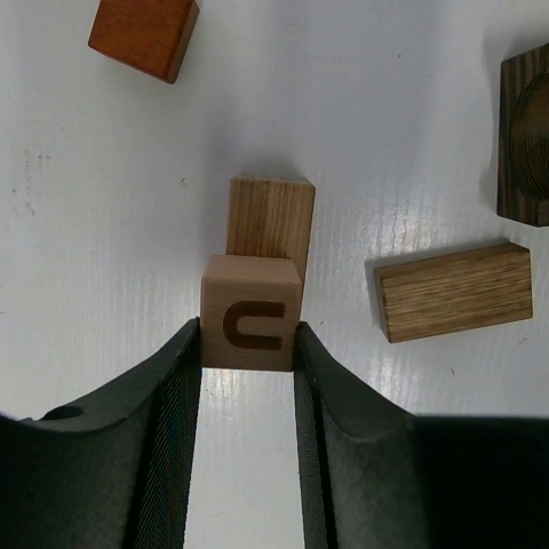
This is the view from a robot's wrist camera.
**How would the fingertips need to move, in mm along the camera axes x right, y down, z forward, to reach the tan cuboid? Give x, y, z.**
81, -12, 29

